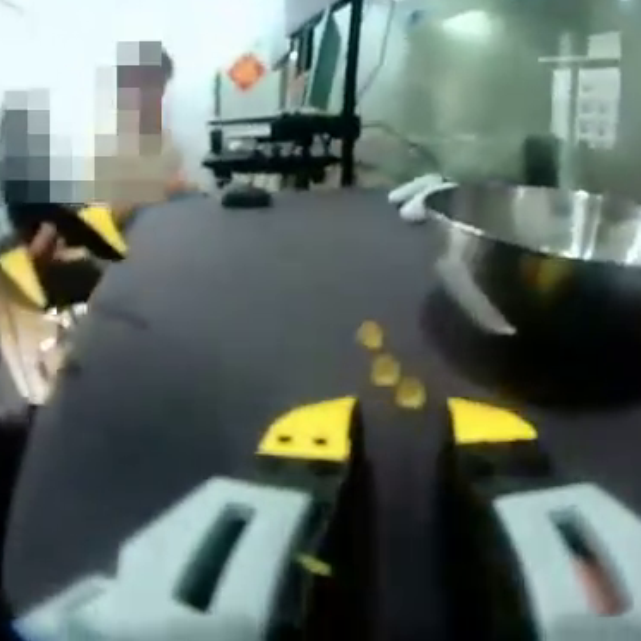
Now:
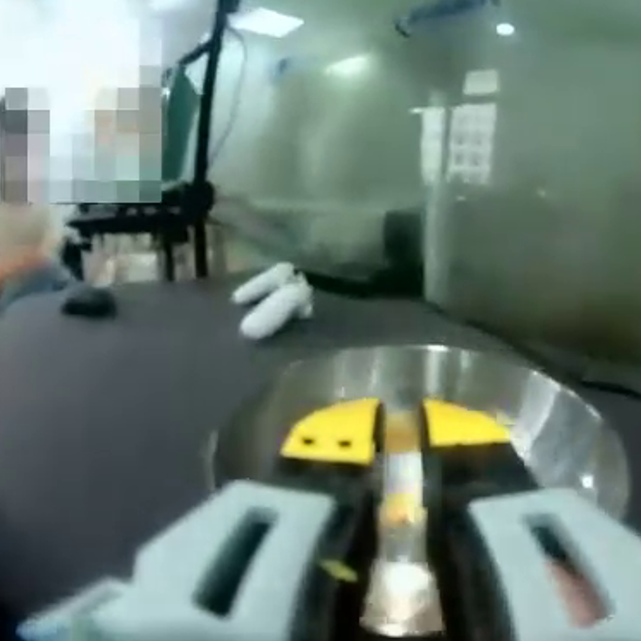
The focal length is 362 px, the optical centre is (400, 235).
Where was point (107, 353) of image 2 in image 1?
[272, 232]
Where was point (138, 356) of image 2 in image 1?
[303, 234]
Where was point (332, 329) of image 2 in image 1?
hidden
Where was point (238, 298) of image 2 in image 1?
[390, 202]
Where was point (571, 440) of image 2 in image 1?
out of view
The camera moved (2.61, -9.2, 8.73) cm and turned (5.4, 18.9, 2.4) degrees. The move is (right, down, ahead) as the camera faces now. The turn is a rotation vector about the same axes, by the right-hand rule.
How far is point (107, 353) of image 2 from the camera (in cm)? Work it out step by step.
Match in image 1: (272, 232)
Lens distortion: too large to triangulate
Depth by eye ≈ 31.0 cm
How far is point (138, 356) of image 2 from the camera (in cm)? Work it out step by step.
Match in image 1: (303, 234)
Lens distortion: too large to triangulate
Depth by eye ≈ 32.4 cm
